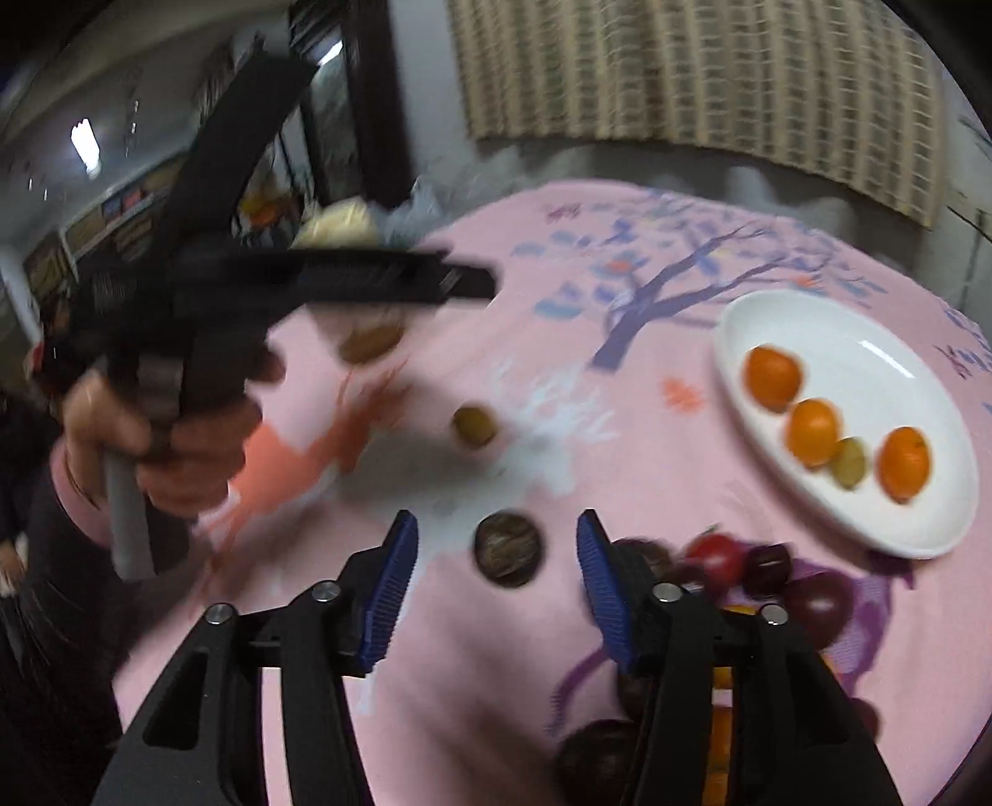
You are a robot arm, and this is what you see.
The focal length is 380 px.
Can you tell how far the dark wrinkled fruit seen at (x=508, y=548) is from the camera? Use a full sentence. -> The distance between the lens and the dark wrinkled fruit seen at (x=508, y=548) is 16.4 centimetres.
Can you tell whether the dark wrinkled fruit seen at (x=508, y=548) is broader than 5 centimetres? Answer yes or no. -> no
